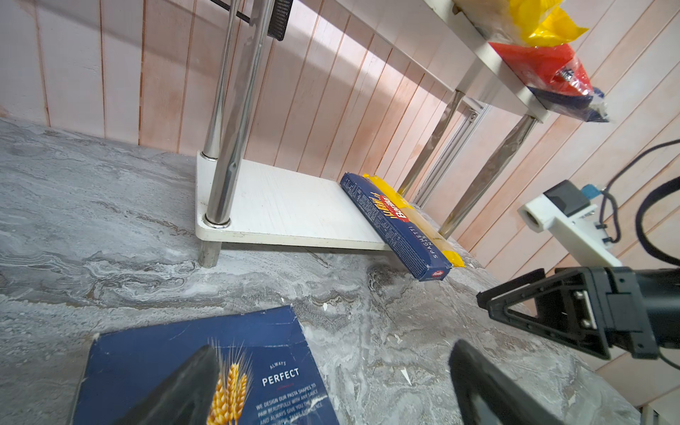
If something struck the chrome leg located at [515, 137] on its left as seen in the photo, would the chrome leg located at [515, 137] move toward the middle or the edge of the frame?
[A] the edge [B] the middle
[A] the edge
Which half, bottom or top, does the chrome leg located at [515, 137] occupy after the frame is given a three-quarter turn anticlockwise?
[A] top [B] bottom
[B] bottom
